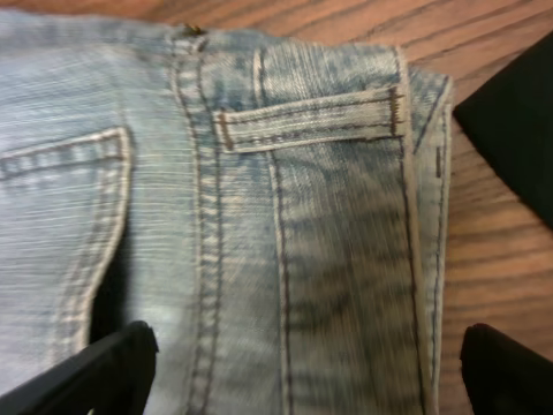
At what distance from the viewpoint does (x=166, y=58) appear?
6.84 inches

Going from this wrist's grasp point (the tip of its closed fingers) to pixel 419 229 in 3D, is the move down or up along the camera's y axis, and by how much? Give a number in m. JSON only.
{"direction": "up", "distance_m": 0.025}

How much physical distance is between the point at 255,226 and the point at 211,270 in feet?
0.096

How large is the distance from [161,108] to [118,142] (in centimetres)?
2.8

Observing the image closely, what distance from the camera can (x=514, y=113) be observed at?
0.418ft

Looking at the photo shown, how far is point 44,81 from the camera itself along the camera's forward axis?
18.9 centimetres

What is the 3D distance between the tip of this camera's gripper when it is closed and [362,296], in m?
0.069

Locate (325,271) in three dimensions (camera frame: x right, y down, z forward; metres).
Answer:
(0.022, 0.028, 0.162)

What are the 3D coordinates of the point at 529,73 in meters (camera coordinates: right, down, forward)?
(0.090, -0.048, 0.125)

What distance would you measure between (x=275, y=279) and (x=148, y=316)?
0.066 meters

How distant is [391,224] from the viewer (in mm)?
154

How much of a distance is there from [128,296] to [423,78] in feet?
0.540

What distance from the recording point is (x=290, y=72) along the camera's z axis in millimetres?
159

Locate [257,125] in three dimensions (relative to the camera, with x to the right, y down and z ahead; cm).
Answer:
(-0.8, -3.6, 16.6)

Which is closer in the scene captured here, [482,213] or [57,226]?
[482,213]

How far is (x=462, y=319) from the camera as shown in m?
0.139

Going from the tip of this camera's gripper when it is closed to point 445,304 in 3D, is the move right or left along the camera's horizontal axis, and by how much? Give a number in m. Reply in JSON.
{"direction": "right", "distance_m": 0.058}

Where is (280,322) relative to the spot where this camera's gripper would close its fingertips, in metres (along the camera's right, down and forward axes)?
(-0.006, 0.017, 0.073)

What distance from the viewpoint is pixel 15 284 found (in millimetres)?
200

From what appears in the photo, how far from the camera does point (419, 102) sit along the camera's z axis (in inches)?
5.68

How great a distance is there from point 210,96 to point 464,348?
0.140 meters

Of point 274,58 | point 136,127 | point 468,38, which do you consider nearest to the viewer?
point 468,38

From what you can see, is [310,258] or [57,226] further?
[57,226]

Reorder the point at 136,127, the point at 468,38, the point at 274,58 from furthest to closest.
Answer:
the point at 136,127, the point at 274,58, the point at 468,38

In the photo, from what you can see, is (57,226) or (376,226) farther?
(57,226)

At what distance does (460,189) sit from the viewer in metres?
0.137

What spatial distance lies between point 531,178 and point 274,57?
112 millimetres
